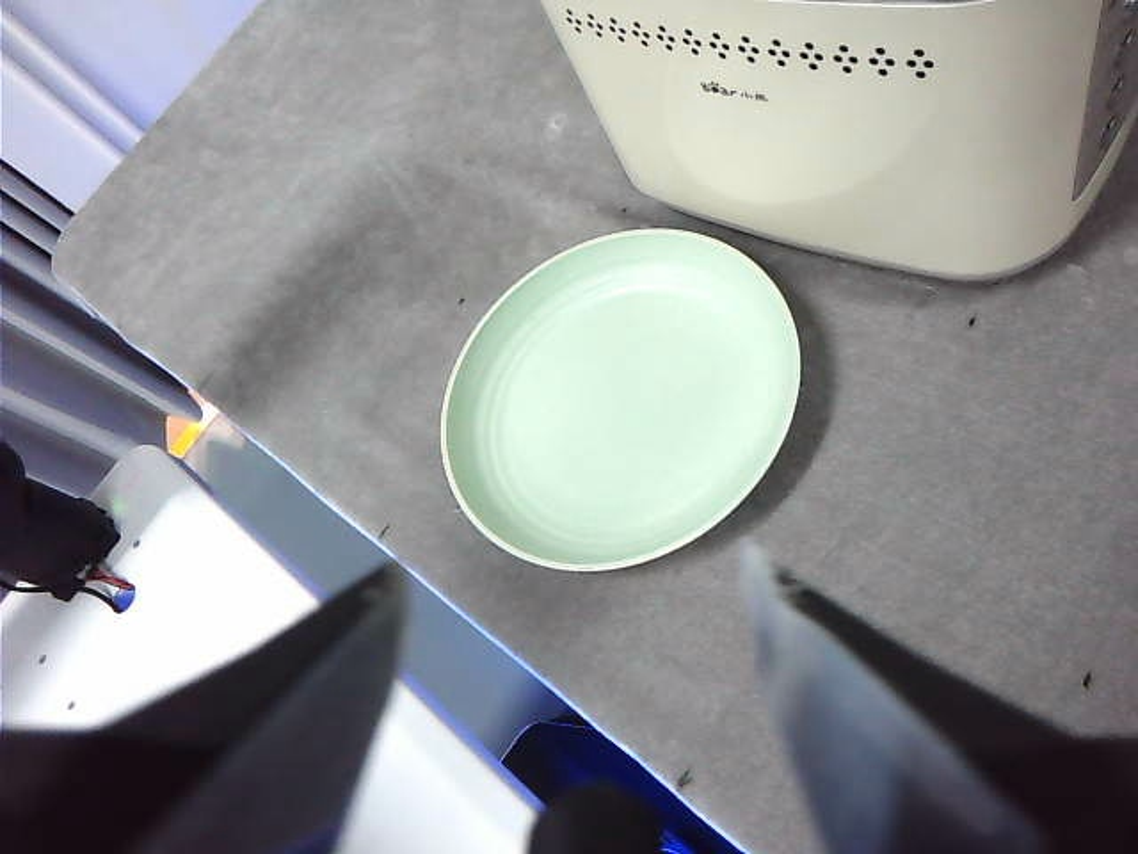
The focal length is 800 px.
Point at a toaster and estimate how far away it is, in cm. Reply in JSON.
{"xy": [937, 137], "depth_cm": 30.5}
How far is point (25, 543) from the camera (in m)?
0.483
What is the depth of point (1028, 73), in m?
0.273
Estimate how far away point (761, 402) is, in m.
0.396
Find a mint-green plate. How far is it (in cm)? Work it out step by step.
Location: (623, 392)
Opposite edges: (485, 535), (754, 266)
Apparent size = sqrt((754 - 485)**2 + (535 - 266)**2) = 380 px
Physical size ~ 19.6 cm
Depth = focal length * physical size / apparent size = 800 * 19.6 / 380 = 41.3 cm
